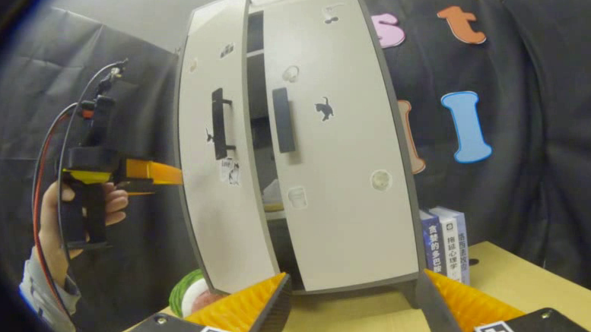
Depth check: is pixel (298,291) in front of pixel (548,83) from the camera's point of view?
Yes.
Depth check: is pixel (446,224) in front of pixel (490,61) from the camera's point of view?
Yes.
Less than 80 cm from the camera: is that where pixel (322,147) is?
Yes.
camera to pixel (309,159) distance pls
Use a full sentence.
The depth of pixel (309,159) is 47.1 cm.
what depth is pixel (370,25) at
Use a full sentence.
In camera coordinates, pixel (370,25) has a depth of 48.3 cm.
